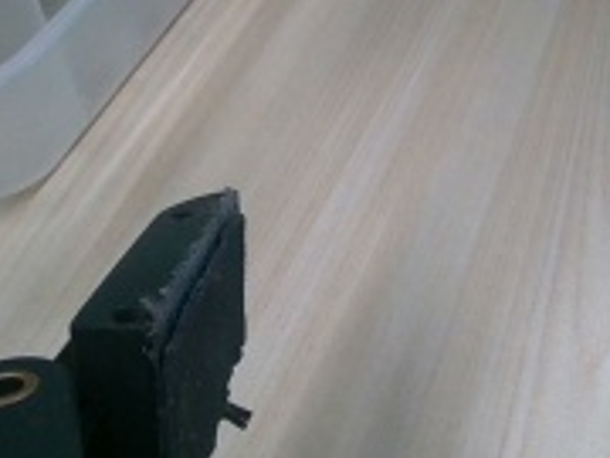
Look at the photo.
Operator: Is distance camera to point (215, 215) smaller than 1.6 inches? Answer yes or no.
Robot: no
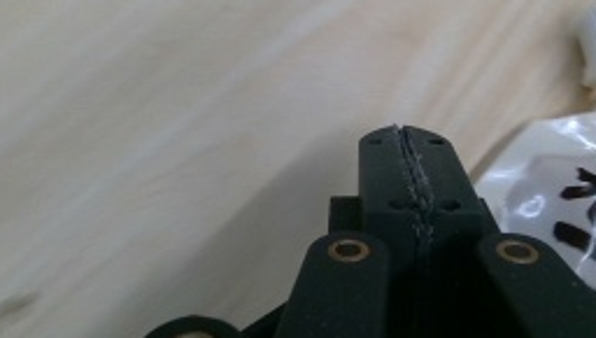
Operator: Is distance camera to point (161, 173) smaller than 11 inches? Answer yes or no.
Robot: yes
